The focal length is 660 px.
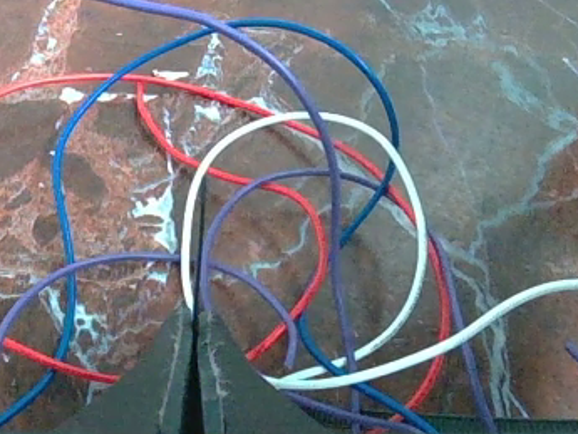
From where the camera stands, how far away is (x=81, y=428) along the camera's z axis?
8.0 cm

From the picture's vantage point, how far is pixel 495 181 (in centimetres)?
20.9

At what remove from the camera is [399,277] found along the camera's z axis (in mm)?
178

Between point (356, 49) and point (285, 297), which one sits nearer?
point (285, 297)

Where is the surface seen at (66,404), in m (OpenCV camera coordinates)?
(-0.048, 0.040, 0.134)

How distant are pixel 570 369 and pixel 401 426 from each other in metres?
0.055

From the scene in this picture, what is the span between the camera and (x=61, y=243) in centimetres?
15.4

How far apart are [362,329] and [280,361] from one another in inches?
0.94

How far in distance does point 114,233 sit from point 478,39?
0.155m

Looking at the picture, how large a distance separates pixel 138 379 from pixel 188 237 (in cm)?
6.9

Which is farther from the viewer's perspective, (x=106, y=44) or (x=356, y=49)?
(x=356, y=49)

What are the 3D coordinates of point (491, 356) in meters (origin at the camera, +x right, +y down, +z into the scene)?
(0.051, 0.035, 0.173)

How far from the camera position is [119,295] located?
15.2 cm

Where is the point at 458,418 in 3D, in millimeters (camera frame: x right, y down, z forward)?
(40, 48, 161)

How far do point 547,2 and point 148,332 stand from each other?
8.25 inches

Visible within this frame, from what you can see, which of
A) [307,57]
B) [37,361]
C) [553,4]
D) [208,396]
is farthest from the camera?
[553,4]

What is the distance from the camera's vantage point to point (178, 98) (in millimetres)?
191

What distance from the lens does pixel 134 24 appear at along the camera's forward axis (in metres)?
0.203

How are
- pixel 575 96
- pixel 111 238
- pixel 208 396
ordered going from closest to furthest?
pixel 208 396 < pixel 111 238 < pixel 575 96

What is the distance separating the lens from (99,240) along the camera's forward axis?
0.518 feet

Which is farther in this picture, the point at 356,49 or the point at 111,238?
the point at 356,49

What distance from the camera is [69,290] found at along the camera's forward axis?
0.147 m

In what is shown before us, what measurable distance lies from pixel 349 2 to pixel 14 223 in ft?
0.472
